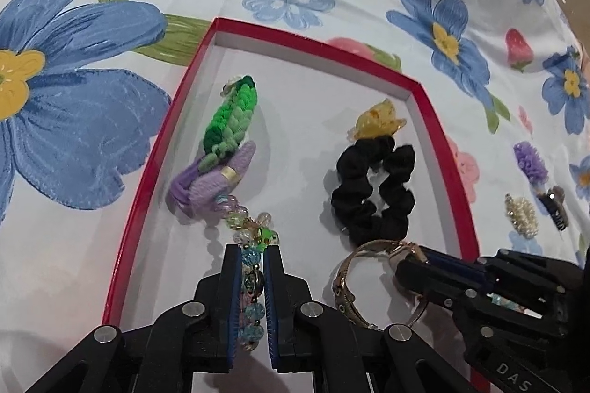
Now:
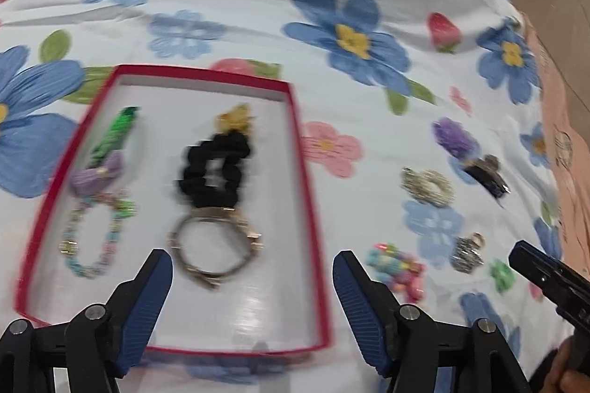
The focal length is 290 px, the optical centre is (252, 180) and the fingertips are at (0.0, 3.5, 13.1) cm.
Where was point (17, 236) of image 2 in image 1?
[65, 278]
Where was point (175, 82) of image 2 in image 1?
[292, 54]
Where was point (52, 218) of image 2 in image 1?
[139, 245]
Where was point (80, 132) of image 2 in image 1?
[176, 104]
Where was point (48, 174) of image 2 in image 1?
[120, 167]
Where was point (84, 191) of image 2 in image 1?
[202, 208]
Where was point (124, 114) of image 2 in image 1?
[249, 87]
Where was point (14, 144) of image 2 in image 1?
[55, 111]
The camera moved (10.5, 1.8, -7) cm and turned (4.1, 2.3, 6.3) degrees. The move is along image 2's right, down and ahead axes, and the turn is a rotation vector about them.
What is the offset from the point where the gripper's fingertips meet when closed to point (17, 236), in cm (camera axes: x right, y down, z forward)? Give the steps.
Same point in image 1: (65, 278)
Lens distortion: significant, but it mostly cancels in the depth
Without the rotation = (65, 278) rotated by (-4.1, -2.3, -6.3) degrees = (56, 327)
Shift in y = 327 - 236 = 91 px
Pixels from centre = 327 - 180 = 147 px
Depth = (focal length * move down - pixels from centre * move ahead) / shift = (290 * 1.8 - 147 * (-7)) / 91 = (522 - (-1029)) / 91 = 1551 / 91 = 17.0 cm
Right of the camera ≈ -18.7 cm
Down from the camera ≈ 4.4 cm
From the fingertips = (right, down, depth) - fingertips = (-18.7, 4.4, 17.0) - (0.0, 3.5, 13.1) = (-18.7, 0.9, 3.9) cm
Is that point where the fingertips would close? no
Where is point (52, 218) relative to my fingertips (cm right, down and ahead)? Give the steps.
Same point in image 1: (139, 245)
Lens distortion: too large to triangulate
Depth by eye ≈ 19.0 cm
Right of the camera ≈ -16.0 cm
Down from the camera ≈ 3.0 cm
From the fingertips = (right, down, depth) - fingertips = (-16.0, 3.0, 19.0) - (0.0, 3.5, 13.1) = (-16.0, -0.5, 5.9) cm
Is that point where the fingertips would close? no
